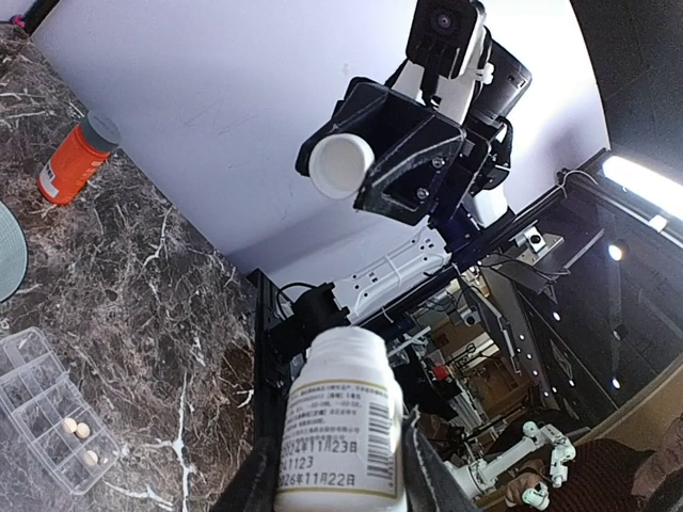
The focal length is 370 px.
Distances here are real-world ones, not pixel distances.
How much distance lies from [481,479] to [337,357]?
3.649ft

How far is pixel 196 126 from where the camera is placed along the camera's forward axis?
0.62 m

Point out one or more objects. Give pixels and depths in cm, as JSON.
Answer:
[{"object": "cap", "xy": [342, 164], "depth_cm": 15.6}, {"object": "labelled bottle", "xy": [342, 427], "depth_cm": 8.1}, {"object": "box", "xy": [43, 384], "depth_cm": 21.8}]

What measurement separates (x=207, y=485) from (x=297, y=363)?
34.3cm

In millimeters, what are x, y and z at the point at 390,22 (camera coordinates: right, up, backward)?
(106, 433, -576)

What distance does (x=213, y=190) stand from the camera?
2.256 ft

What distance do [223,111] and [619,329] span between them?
185.23 inches

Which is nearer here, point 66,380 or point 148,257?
point 66,380

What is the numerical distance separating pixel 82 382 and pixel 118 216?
262 mm

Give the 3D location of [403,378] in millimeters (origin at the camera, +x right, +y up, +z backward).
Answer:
(724, -1220, -3535)

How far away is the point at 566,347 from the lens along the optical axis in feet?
15.92

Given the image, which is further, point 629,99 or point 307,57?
point 629,99

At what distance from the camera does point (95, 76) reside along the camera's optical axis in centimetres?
52.6

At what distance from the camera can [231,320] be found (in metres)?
0.56

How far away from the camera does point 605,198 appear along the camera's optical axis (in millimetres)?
631

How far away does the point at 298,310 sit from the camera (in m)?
0.57

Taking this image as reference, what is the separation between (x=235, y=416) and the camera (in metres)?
0.42

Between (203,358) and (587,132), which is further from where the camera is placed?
(587,132)
